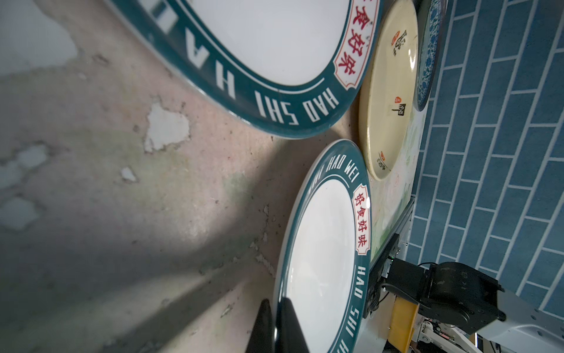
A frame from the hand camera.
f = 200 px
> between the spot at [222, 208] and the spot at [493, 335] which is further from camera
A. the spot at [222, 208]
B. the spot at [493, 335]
B. the spot at [493, 335]
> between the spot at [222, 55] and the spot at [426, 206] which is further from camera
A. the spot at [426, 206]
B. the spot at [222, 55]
A. the spot at [426, 206]
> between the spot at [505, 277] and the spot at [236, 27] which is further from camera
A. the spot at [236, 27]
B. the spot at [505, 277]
B. the spot at [505, 277]
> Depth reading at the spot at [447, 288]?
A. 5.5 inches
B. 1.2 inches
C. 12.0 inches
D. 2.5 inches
C. 12.0 inches
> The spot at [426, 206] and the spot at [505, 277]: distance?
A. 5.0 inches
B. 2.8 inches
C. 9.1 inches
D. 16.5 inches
C. 9.1 inches
